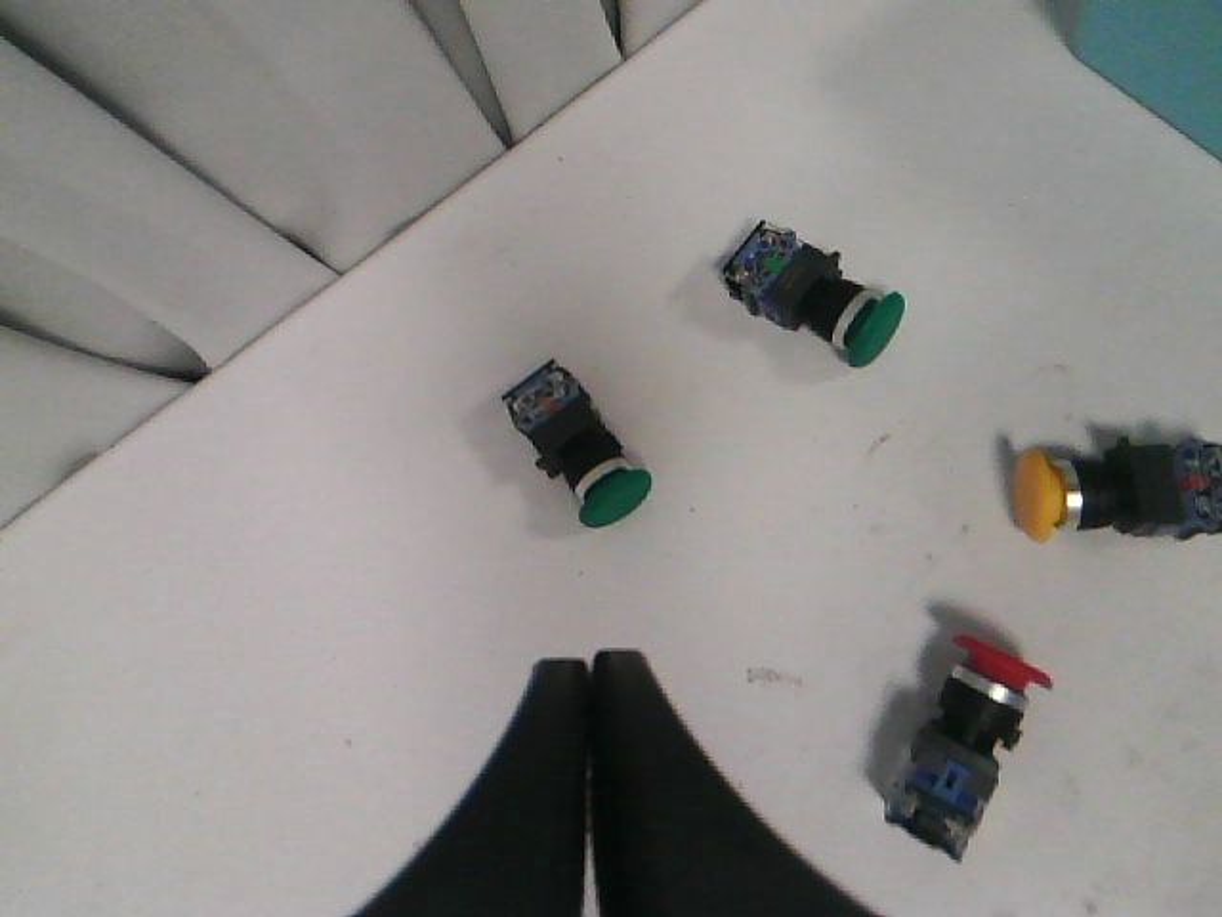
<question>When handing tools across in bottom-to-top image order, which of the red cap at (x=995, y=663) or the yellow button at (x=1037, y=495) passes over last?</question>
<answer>the yellow button</answer>
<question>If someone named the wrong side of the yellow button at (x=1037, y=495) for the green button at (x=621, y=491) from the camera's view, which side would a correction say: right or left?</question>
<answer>left</answer>
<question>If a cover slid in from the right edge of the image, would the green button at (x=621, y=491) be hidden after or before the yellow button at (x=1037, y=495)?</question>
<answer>after</answer>
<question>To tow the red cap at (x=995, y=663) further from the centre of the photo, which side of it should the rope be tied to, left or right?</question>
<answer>right</answer>
